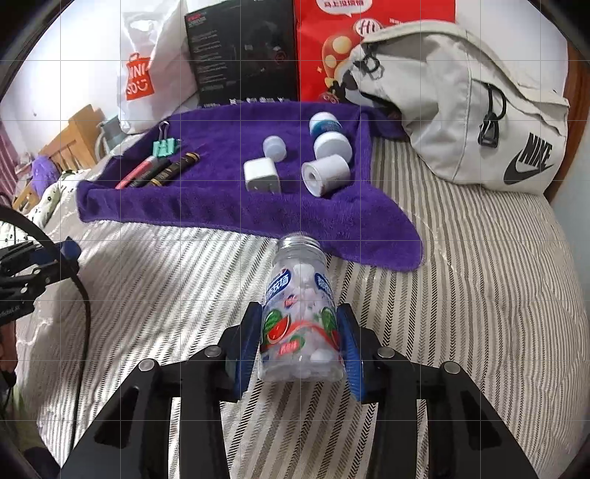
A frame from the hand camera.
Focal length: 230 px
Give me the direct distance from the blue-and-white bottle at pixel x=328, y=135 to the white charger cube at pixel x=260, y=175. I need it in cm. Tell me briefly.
7.8 centimeters or so.

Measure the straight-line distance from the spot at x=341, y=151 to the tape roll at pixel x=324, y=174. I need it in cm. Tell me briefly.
Looks like 4.3 centimeters.

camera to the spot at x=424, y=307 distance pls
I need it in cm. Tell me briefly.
About 13.2 centimeters.

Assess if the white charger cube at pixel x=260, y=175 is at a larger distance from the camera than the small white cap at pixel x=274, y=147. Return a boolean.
false

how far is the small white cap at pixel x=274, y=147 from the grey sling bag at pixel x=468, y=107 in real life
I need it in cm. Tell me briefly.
Somewhere around 20.2 centimeters.

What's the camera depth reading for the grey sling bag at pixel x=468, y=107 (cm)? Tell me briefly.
13.6 centimeters.

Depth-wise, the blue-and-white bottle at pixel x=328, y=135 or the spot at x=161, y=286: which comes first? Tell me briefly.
The spot at x=161, y=286 is closer.

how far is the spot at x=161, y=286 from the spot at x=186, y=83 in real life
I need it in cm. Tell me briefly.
I'd say 41.5 centimeters.

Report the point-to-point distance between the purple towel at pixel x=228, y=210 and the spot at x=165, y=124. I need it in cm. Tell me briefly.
Straight line: 23.7 centimeters.

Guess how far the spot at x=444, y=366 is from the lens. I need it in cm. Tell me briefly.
The spot at x=444, y=366 sits about 6.6 centimeters away.

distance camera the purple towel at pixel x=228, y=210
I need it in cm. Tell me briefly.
15.8 centimeters, roughly.

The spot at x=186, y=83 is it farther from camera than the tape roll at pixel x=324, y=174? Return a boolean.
true

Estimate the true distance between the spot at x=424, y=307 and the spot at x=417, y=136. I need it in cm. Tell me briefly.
Around 19.7 centimeters, point to point.

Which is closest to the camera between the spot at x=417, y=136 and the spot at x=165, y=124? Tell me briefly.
The closer one is the spot at x=417, y=136.

